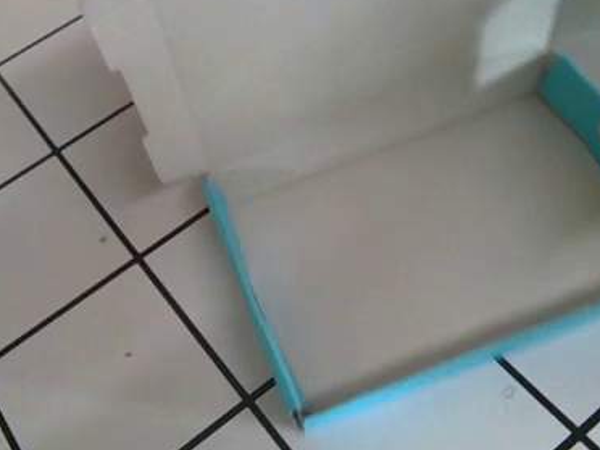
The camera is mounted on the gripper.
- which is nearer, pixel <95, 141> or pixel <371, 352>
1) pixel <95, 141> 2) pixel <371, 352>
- 2
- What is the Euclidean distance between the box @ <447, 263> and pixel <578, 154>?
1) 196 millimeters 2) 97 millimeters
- 2
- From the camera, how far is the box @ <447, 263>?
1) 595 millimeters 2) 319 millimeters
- 2
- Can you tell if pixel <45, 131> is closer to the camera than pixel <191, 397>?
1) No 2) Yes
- 1
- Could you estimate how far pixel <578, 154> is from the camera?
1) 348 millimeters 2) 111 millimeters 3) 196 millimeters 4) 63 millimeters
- 1
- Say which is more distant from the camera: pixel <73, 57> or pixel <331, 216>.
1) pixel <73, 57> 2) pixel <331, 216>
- 1
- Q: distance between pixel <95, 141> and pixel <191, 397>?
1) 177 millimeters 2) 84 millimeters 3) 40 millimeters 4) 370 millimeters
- 1
